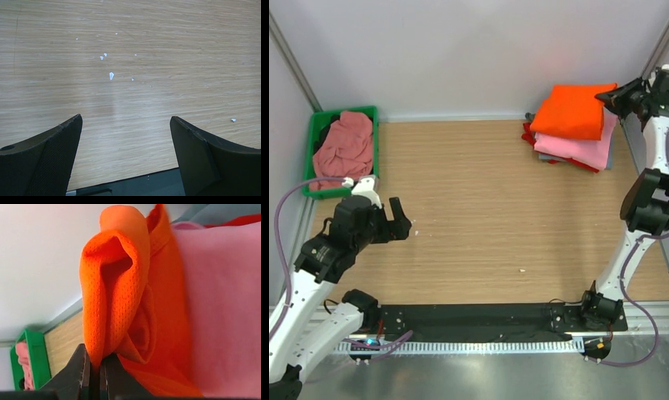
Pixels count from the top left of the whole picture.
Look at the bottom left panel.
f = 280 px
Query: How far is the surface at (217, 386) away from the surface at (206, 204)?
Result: about 21.6 centimeters
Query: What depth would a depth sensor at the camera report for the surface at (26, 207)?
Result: about 31.0 centimeters
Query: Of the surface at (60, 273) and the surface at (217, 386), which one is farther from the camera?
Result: the surface at (60, 273)
